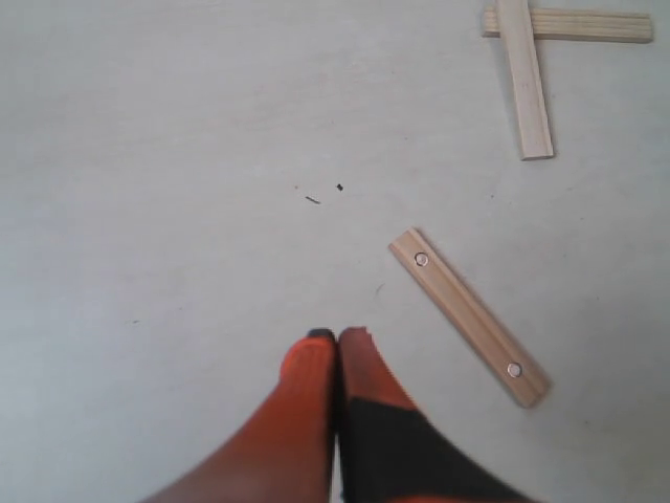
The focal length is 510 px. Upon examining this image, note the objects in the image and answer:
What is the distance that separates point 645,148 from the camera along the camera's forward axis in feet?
1.031

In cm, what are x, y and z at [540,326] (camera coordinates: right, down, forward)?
(11.2, 5.3, 28.0)

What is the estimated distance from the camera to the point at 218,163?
291 millimetres

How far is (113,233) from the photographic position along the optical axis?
27.6 centimetres

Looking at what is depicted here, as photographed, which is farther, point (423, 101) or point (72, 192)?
point (423, 101)

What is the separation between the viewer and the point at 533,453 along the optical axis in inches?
10.30

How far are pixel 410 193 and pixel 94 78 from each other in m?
0.194

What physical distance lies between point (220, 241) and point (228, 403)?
3.28 inches

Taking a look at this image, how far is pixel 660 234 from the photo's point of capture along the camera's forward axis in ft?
0.984

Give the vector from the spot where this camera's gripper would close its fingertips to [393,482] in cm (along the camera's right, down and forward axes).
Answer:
(0.6, -0.1, -5.7)

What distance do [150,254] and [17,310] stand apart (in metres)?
0.069

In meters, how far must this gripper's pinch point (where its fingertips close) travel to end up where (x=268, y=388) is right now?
0.153

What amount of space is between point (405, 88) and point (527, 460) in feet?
0.703

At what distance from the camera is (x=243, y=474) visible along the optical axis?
0.064 metres

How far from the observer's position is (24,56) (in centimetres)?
30.0

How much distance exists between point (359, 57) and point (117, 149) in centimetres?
15.2

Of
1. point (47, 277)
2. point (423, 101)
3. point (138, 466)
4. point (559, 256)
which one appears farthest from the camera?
point (423, 101)

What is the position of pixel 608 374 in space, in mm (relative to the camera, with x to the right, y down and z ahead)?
(146, 77, 276)

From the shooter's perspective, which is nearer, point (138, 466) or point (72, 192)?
point (138, 466)

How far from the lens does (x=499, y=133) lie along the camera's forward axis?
0.310 m

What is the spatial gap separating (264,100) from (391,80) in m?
0.078

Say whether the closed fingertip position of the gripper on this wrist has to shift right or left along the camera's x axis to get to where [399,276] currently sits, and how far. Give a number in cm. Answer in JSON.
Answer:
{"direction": "right", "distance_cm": 3.4}

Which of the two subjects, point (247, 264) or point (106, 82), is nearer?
point (247, 264)

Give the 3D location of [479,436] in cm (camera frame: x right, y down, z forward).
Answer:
(7.4, 10.5, 26.2)

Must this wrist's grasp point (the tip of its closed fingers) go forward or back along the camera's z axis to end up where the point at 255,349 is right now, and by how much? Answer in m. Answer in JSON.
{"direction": "forward", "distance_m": 0.145}

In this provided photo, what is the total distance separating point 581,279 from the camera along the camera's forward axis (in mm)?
289

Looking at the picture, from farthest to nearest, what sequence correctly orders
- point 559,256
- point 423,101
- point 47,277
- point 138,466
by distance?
point 423,101 > point 559,256 > point 47,277 > point 138,466
